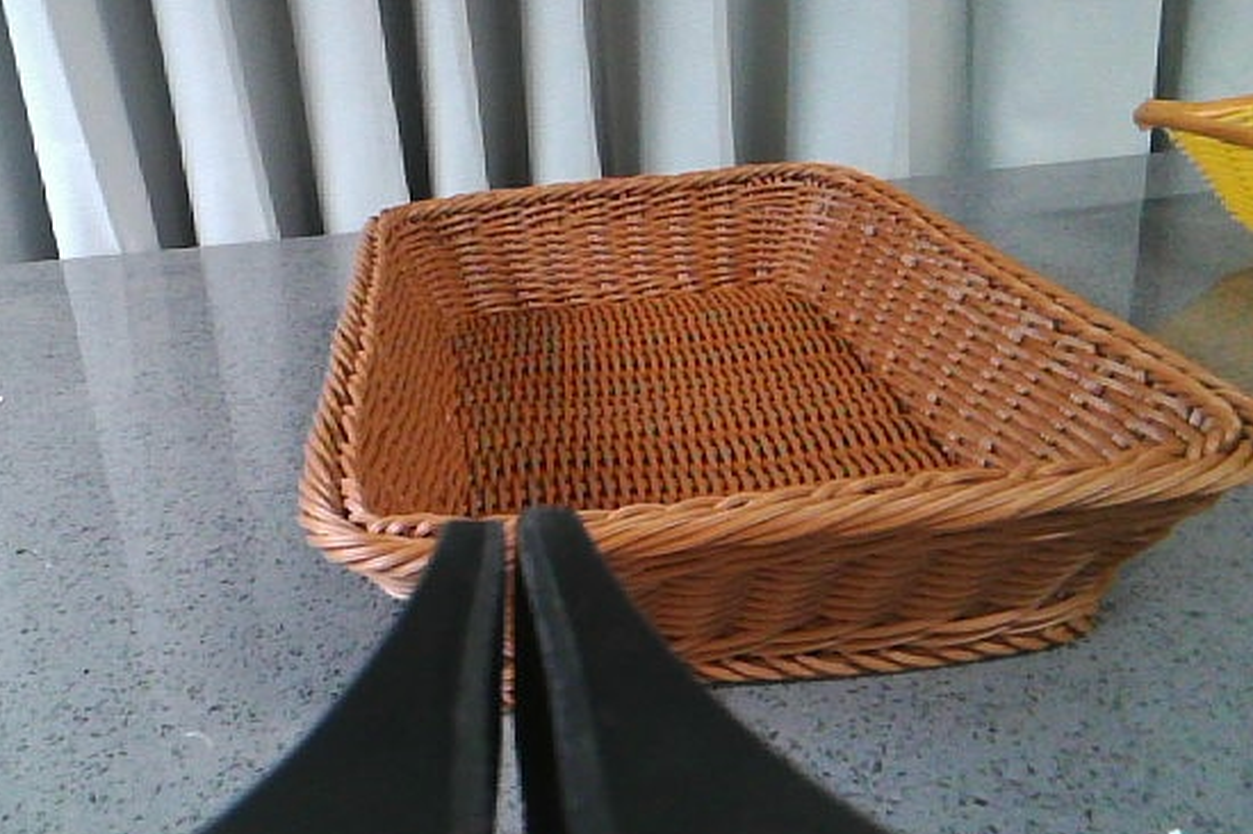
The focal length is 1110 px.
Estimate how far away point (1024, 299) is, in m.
0.376
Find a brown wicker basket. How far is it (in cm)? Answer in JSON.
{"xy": [1142, 424], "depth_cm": 30.8}
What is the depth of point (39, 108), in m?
0.723
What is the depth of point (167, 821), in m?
0.267
